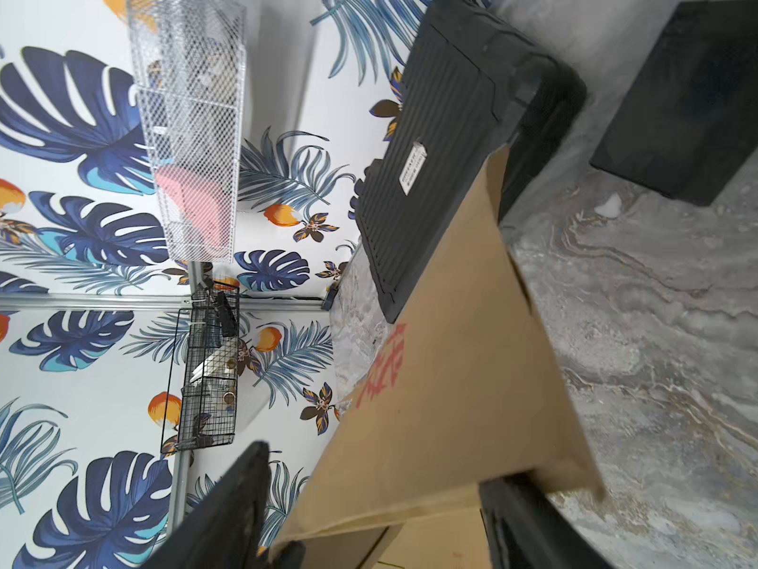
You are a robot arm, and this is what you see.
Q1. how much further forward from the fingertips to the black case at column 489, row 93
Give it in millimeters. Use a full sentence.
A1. Along where the gripper points, the separation between its tips and the black case at column 489, row 93 is 305 millimeters.

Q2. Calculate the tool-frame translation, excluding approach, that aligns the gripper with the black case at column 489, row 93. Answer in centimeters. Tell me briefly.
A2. Go 11.2 centimeters right and 10.0 centimeters up.

